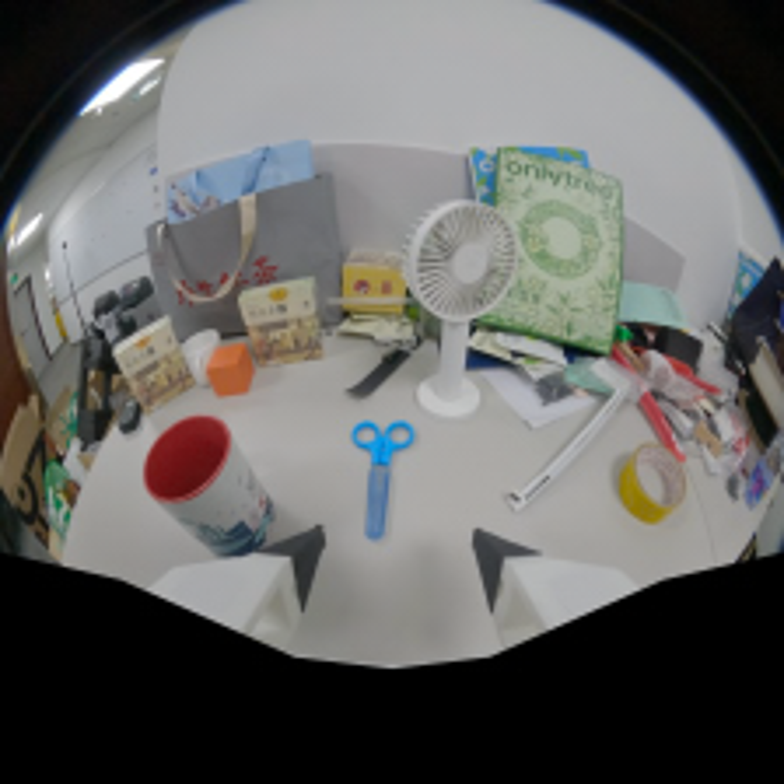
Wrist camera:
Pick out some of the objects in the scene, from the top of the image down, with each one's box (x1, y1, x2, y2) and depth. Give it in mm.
1. green onlytree package: [476, 147, 623, 354]; 319 mm
2. gray paper bag: [147, 175, 343, 340]; 336 mm
3. white desk fan: [402, 200, 518, 416]; 225 mm
4. yellow box: [343, 252, 406, 315]; 418 mm
5. small beige box: [238, 276, 322, 368]; 365 mm
6. small beige box: [112, 315, 196, 413]; 318 mm
7. white mug: [182, 329, 220, 385]; 381 mm
8. orange cube: [206, 343, 256, 396]; 336 mm
9. white mug: [144, 416, 273, 556]; 217 mm
10. blue scissors: [354, 420, 413, 539]; 286 mm

